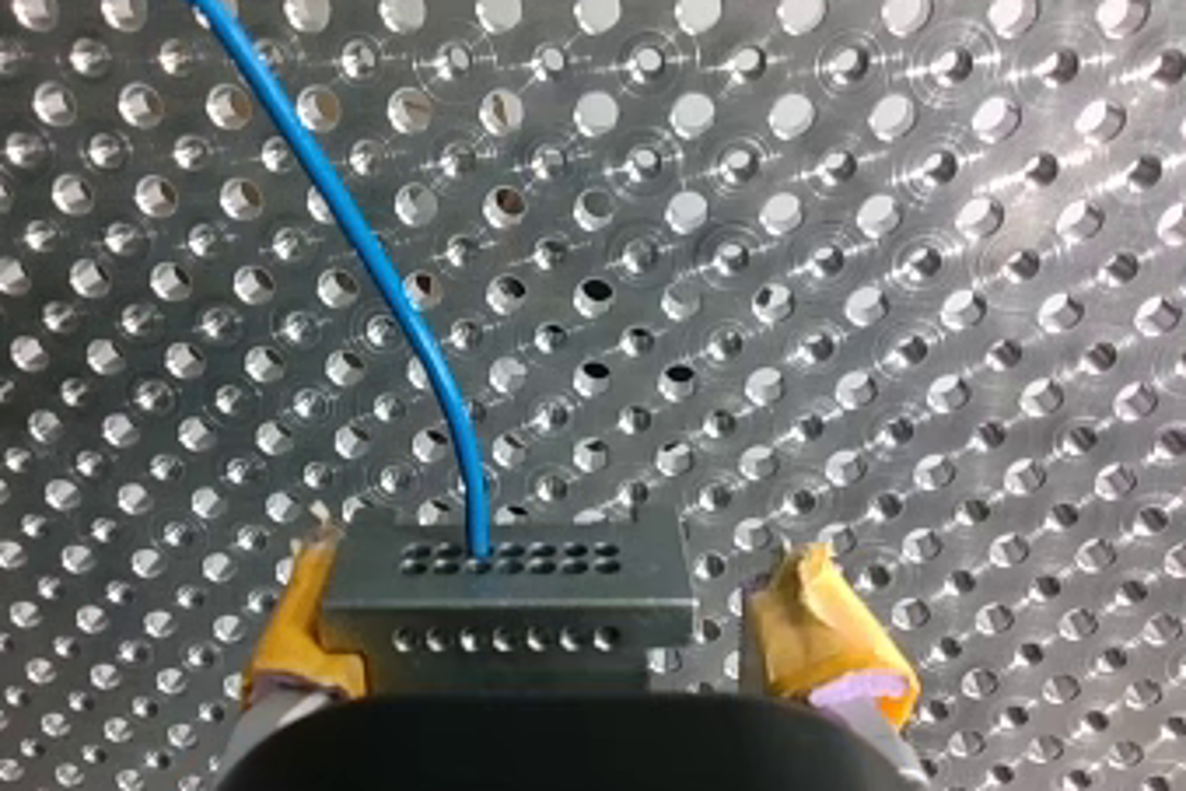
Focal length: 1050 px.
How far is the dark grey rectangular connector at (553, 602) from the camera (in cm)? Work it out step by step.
Real size ≈ 4.2 cm
Endpoints: (323, 602), (694, 602)
Size in pixels = 694 - 323 = 371 px
Distance from the camera = focal length * real size / size in pixels = 1050 * 4.2 / 371 = 11.9 cm
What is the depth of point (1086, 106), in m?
0.210
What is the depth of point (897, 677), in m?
0.114
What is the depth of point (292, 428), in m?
0.264
